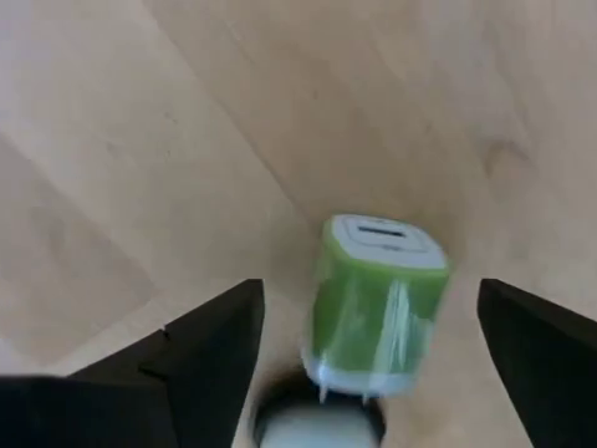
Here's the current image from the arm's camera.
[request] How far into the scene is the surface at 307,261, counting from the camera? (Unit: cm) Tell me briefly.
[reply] The surface at 307,261 sits about 11.8 centimetres away.
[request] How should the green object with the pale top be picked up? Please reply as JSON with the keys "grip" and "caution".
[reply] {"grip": "hold it by its two opposite sides", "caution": "squeeze gently and avoid bumping the item next to it"}
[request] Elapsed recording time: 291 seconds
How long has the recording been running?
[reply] 291 seconds
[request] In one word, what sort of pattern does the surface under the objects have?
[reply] Woodgrain
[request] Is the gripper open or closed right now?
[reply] It's open
